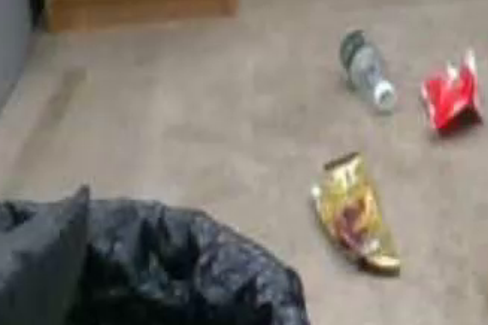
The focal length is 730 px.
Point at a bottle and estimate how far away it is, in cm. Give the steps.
Location: (363, 61)
Edges: (351, 33), (381, 112)
Span in pixels = sqrt((381 - 351)^2 + (112 - 33)^2) = 85 px
Actual span: about 13.6 cm
Distance from the camera = focal length * actual span / span in pixels = 730 * 13.6 / 85 = 116.8 cm
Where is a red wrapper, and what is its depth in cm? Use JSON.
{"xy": [452, 91], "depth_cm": 109.5}
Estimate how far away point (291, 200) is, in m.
0.982
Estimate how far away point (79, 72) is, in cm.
137.6
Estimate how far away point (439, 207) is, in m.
0.947
